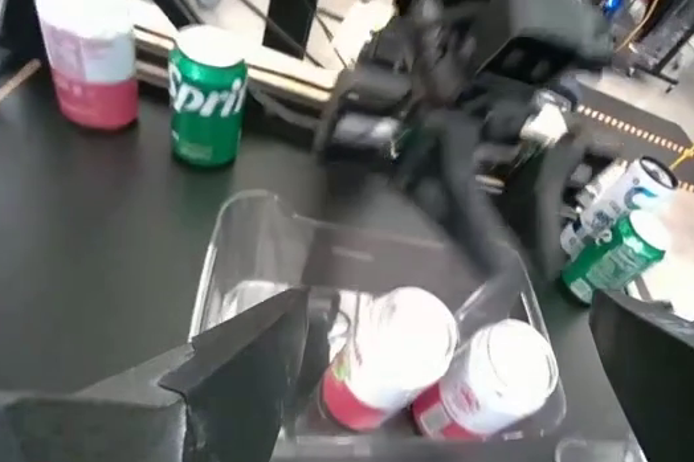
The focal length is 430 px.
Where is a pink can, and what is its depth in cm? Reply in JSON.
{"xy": [85, 20], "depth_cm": 34.0}
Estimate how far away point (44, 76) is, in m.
0.431
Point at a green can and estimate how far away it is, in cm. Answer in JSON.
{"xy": [208, 69], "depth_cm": 35.9}
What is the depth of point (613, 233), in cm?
48.3
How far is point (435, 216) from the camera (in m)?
0.232
